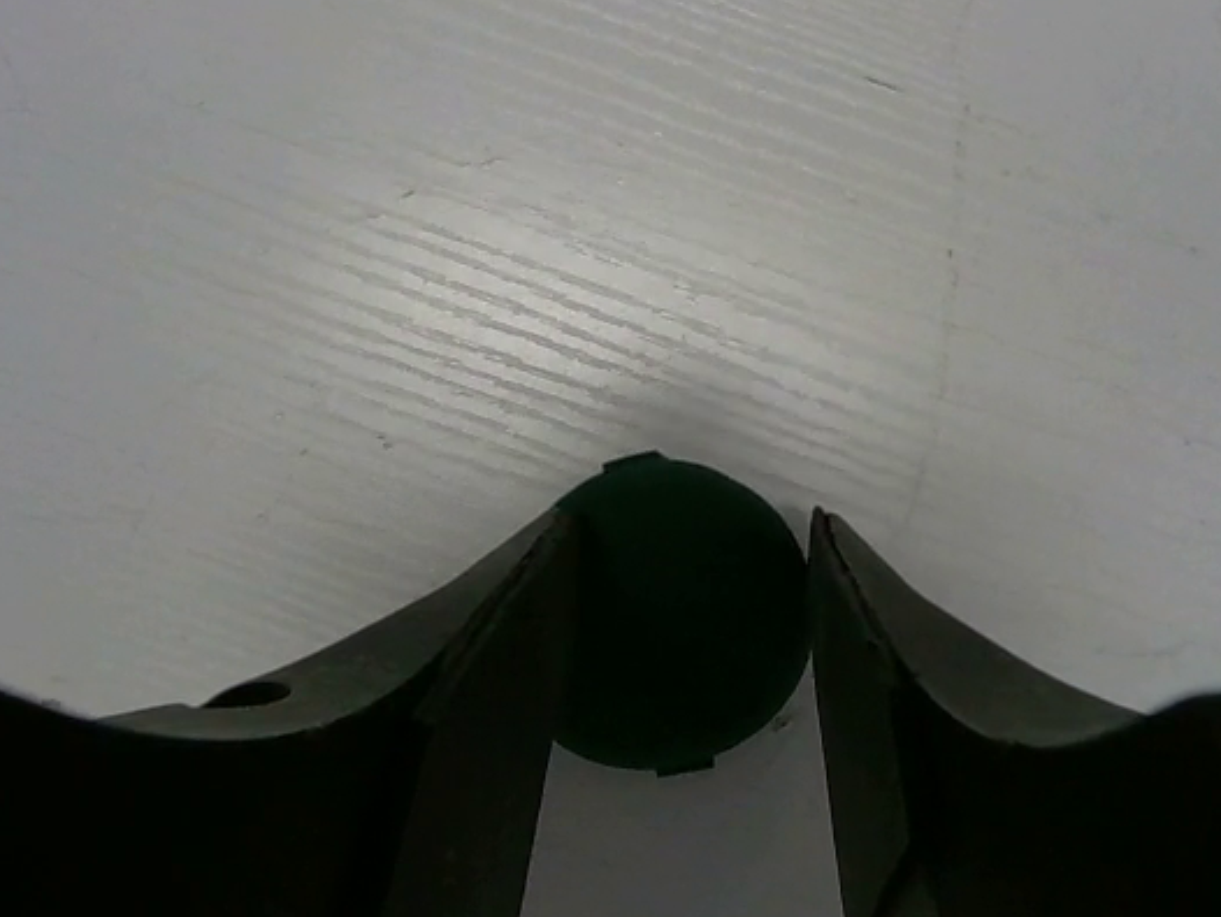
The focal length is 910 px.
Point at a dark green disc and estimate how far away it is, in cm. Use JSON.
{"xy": [695, 632], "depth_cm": 15.2}
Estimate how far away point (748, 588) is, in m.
0.153
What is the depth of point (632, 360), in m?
0.159
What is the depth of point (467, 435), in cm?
15.6
